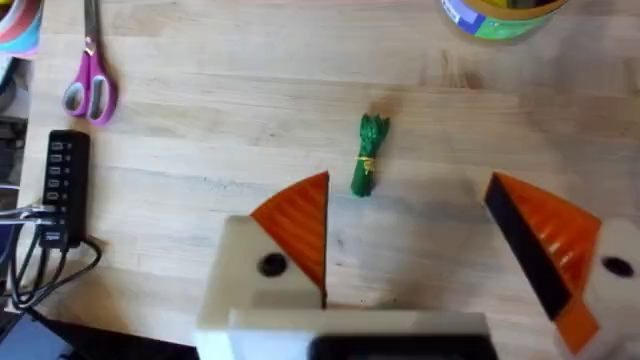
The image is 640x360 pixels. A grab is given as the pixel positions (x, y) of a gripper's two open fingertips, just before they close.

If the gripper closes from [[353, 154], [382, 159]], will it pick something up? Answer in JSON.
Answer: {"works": true}

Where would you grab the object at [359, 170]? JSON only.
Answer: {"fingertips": [[350, 154], [385, 159]]}

